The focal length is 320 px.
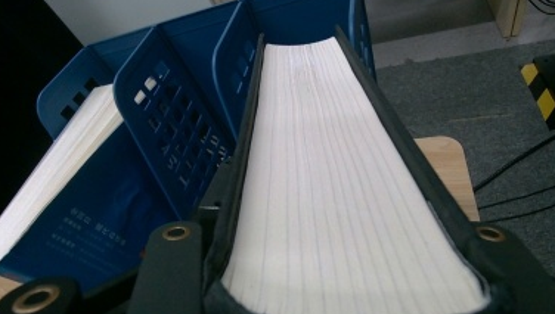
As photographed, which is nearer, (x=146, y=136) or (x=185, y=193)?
(x=146, y=136)

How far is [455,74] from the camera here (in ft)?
4.22

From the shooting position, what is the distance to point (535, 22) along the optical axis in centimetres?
130.1

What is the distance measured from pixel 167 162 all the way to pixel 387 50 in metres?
1.50

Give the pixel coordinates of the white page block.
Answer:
(341, 195)

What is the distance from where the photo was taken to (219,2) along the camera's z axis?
1.43 m

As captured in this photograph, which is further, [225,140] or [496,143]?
[496,143]

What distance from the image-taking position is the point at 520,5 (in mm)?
1228

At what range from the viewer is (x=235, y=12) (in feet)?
0.73

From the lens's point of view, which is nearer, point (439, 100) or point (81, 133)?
point (81, 133)

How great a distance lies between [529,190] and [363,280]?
1118 millimetres

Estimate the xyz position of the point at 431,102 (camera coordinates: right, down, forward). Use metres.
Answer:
(0.604, -0.214, 1.239)

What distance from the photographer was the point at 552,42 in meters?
1.21

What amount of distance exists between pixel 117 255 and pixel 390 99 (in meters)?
1.27

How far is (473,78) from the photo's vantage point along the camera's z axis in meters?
1.24

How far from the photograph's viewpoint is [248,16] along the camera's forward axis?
9.42 inches

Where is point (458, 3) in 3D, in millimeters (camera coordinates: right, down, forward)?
(896, -761, 1560)

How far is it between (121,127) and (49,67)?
4.756 feet
